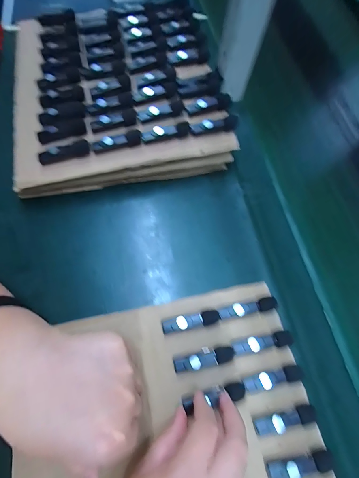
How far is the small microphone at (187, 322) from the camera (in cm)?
28.0
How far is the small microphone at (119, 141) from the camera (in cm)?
32.1
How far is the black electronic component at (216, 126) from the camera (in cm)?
32.8
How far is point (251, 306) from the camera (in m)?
0.277
